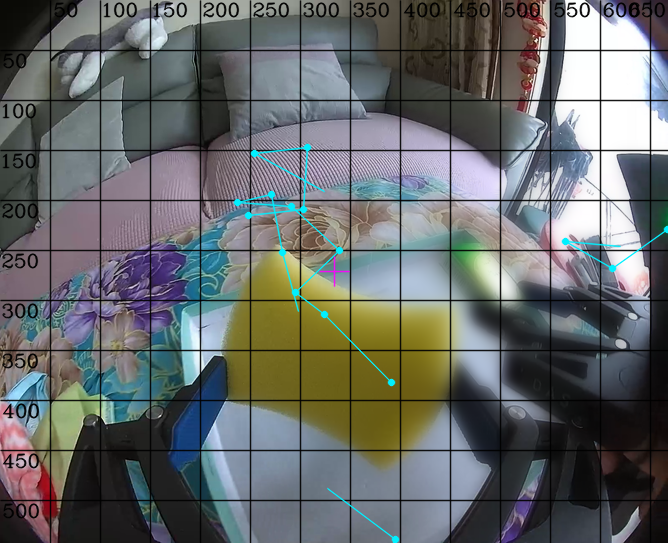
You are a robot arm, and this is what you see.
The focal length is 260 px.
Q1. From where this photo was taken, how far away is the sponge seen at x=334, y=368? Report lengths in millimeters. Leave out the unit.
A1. 95

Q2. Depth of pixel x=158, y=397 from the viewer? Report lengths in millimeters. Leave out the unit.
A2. 162

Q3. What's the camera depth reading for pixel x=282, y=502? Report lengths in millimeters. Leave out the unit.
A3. 123

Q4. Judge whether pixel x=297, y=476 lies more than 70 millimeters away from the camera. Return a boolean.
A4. True

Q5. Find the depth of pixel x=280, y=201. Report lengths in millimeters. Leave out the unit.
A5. 346

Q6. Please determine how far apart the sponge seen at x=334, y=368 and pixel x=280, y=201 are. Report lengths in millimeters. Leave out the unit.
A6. 304

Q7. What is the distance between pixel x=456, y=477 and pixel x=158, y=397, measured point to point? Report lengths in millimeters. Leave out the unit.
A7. 240

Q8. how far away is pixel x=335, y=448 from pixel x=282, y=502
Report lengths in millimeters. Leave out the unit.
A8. 56

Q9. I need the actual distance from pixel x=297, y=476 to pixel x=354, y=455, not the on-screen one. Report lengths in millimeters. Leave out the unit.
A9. 42

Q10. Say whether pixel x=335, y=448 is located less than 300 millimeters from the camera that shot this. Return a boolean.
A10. True

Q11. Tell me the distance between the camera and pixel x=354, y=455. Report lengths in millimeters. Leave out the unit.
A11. 148

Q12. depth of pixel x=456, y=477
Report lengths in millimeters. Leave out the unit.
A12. 132

